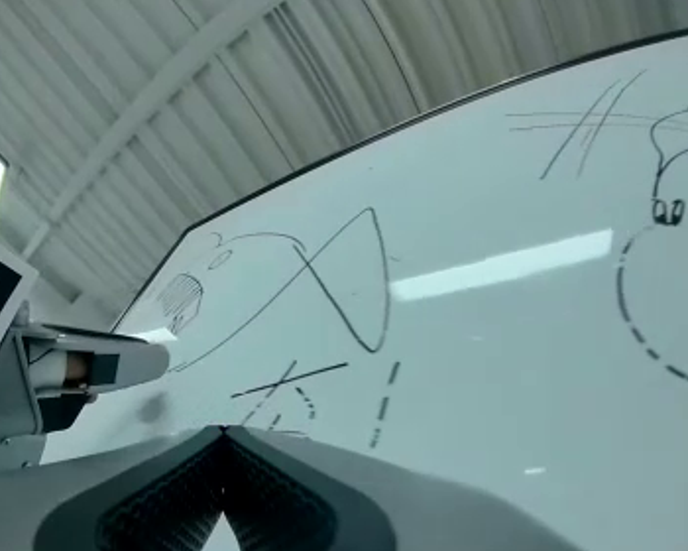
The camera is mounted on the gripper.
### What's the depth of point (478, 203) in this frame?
about 21.3 centimetres

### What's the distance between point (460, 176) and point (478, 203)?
about 4.2 centimetres

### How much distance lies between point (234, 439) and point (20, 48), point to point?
about 259.8 centimetres

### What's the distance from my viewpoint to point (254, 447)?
about 8.5 centimetres

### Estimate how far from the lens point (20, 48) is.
about 86.7 centimetres

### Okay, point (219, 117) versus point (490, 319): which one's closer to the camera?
point (490, 319)

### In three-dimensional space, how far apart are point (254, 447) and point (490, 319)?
about 12.5 centimetres

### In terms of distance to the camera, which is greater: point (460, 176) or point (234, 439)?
point (460, 176)

